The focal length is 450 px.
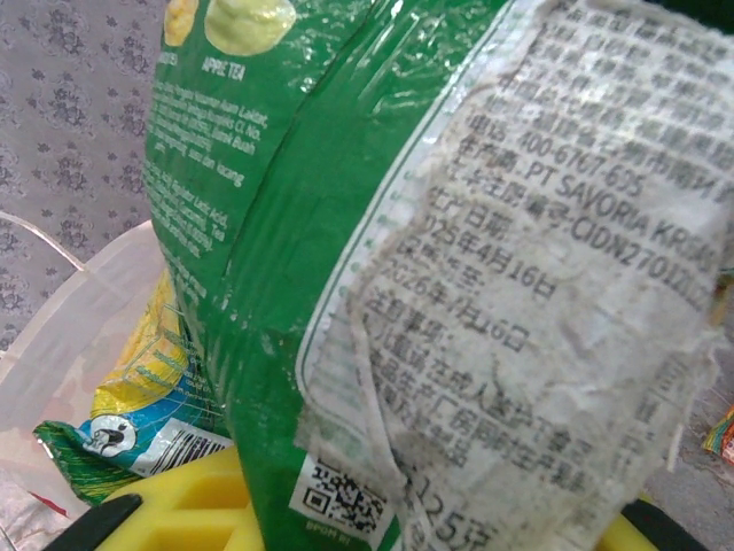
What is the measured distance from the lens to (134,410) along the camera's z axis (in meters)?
0.092

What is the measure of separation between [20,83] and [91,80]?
3.14 inches

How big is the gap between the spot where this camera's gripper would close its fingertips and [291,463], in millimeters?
43

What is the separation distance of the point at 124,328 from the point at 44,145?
0.352 meters

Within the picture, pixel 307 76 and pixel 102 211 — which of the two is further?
pixel 102 211

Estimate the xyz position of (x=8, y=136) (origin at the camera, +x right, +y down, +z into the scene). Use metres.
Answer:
(-0.437, -0.170, 0.538)

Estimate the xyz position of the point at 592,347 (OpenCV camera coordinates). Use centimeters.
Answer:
(2.2, 0.7, 4.4)

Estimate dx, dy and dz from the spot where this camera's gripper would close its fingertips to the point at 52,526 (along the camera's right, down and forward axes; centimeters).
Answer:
(-36.2, 25.0, 41.3)

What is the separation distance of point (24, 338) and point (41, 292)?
0.385m

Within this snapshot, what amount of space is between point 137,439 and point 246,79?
0.072 metres

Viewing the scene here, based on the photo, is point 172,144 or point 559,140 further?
point 172,144

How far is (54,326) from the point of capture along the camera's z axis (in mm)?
334

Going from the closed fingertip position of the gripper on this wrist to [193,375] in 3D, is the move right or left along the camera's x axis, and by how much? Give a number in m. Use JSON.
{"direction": "left", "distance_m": 0.037}

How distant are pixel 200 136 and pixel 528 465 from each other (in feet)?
0.194

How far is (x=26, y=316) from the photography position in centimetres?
63.2

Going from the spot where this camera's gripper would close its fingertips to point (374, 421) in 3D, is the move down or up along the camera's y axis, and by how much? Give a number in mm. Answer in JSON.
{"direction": "up", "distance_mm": 19}

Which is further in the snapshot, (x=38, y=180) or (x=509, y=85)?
(x=38, y=180)

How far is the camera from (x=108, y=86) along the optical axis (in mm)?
605

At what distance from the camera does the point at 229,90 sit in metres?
0.060

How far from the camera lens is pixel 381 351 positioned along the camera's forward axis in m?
0.049

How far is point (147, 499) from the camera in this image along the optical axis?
0.205 feet

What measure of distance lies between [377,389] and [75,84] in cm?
69.7

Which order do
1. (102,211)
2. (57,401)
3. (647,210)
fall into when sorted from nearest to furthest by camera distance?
(647,210)
(57,401)
(102,211)

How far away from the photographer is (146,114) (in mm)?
660

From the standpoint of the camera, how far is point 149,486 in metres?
0.066

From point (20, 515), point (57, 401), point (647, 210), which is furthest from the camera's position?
point (20, 515)

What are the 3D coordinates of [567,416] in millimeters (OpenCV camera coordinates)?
(20, 14, 44)
